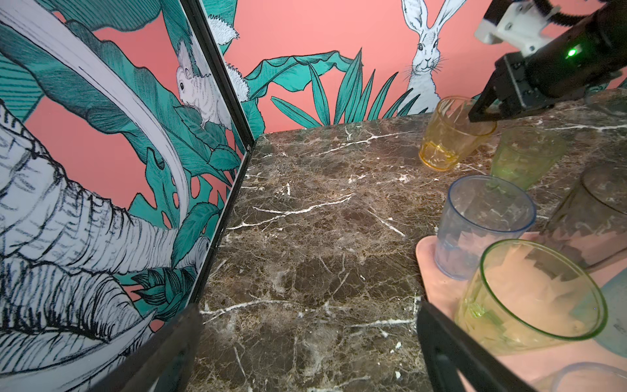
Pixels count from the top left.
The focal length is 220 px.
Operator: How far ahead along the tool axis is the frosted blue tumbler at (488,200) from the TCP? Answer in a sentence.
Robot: In the pointing direction, the distance still to close between the jaws and the frosted blue tumbler at (488,200) is 7.1 inches.
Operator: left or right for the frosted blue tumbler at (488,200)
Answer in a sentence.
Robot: Measured against the claw, the frosted blue tumbler at (488,200) lies right.
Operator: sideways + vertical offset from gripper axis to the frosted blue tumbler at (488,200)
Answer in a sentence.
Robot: To line the gripper up with the frosted blue tumbler at (488,200) in its own frame, it should move 9.3 inches to the right and 2.0 inches down.
